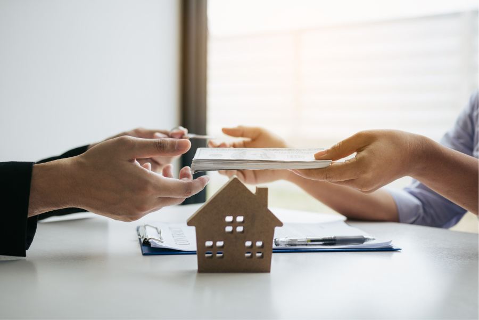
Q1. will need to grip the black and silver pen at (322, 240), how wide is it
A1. I'd estimate 0.9 cm.

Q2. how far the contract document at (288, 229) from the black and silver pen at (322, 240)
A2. Estimated: 7.8 cm.

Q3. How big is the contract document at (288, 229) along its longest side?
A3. It measures roughly 31.1 cm.

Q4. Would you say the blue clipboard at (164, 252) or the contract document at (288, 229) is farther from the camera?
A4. It would be the contract document.

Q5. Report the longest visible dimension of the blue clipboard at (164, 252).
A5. I make the blue clipboard at (164, 252) about 28.7 cm.

